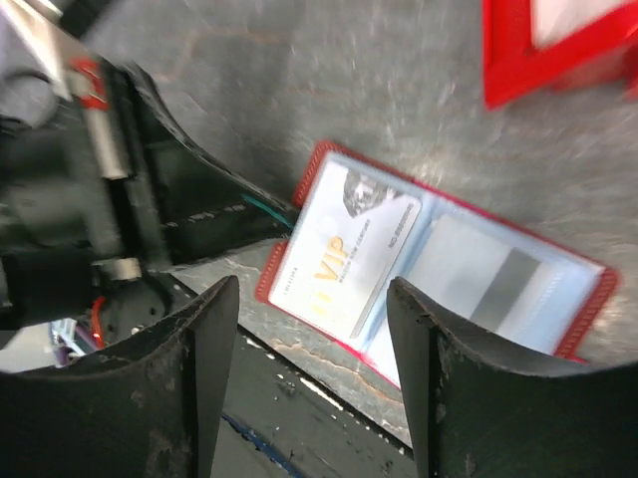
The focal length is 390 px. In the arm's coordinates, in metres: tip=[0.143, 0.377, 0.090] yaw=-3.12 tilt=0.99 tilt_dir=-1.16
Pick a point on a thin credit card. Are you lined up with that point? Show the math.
Thin credit card: at (355, 223)
Spot straight below the gripper: (374, 273)
Error right in the picture ≈ -0.009 m
Error up in the picture ≈ 0.026 m
Picture right, in the arm's axes = (cos(yaw), sin(yaw)) = (cos(-3.12), sin(-3.12)) = (-1.000, -0.022)
Picture up, in the arm's axes = (-sin(yaw), cos(yaw)) = (0.022, -1.000)
Move = error right * picture right + error up * picture up = -0.009 * (-1.000, -0.022) + 0.026 * (0.022, -1.000) = (0.010, -0.026) m
Goal = tip + move = (0.143, 0.377) + (0.010, -0.026) = (0.153, 0.351) m
Distance to move = sqrt(0.010^2 + (-0.026)^2) = 0.028 m
Lined up (within 0.02 m)? 0.028 >= 0.02, so no
